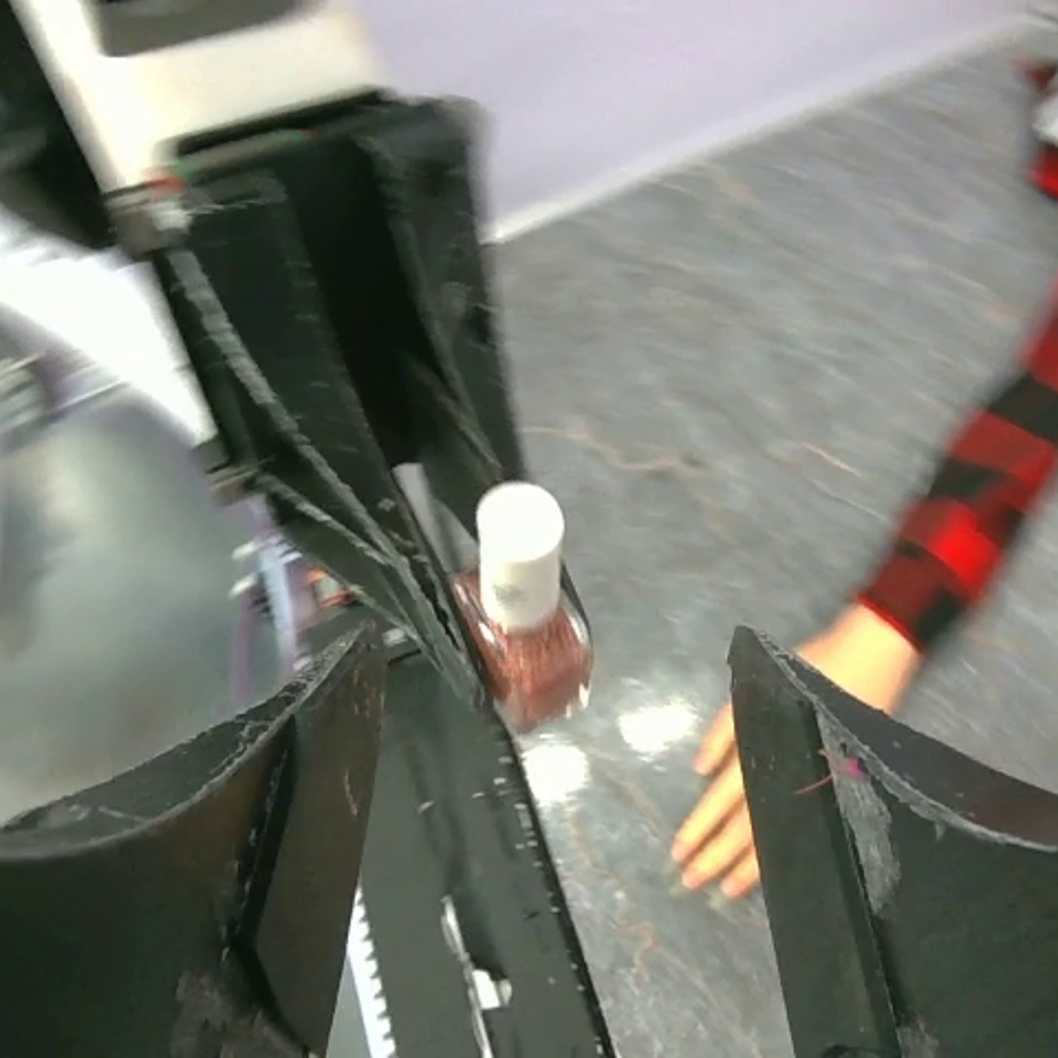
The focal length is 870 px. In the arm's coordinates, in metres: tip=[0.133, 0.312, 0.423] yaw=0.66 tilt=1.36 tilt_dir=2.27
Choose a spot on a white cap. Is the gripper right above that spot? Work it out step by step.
White cap: pixel (519, 516)
Going straight down, the gripper lands at: (687, 891)
Error right in the picture ≈ -0.008 m
Error up in the picture ≈ 0.026 m
Picture right, in the arm's axes = (cos(yaw), sin(yaw)) = (cos(0.66), sin(0.66)) = (0.790, 0.613)
Picture up, in the arm's axes = (-sin(yaw), cos(yaw)) = (-0.613, 0.790)
Move = error right × picture right + error up × picture up = -0.008 × (0.790, 0.613) + 0.026 × (-0.613, 0.790) = (-0.022, 0.016) m
Target = tip + move = (0.133, 0.312) + (-0.022, 0.016) = (0.111, 0.328) m
Length of the move = √((-0.022)² + 0.016²) = 0.027 m
Lined up (within 0.02 m)? 0.027 ≥ 0.02, so no
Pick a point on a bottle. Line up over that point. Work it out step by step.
Bottle: pixel (527, 629)
Going straight down, the gripper lands at: (687, 891)
Error right in the picture ≈ -0.012 m
Error up in the picture ≈ 0.014 m
Picture right, in the arm's axes = (cos(yaw), sin(yaw)) = (cos(0.66), sin(0.66)) = (0.790, 0.613)
Picture up, in the arm's axes = (-sin(yaw), cos(yaw)) = (-0.613, 0.790)
Move = error right × picture right + error up × picture up = -0.012 × (0.790, 0.613) + 0.014 × (-0.613, 0.790) = (-0.018, 0.004) m
Target = tip + move = (0.133, 0.312) + (-0.018, 0.004) = (0.115, 0.316) m
Length of the move = √((-0.018)² + 0.004²) = 0.018 m
Lined up to begin with (within 0.02 m)? 0.018 < 0.02, so yes
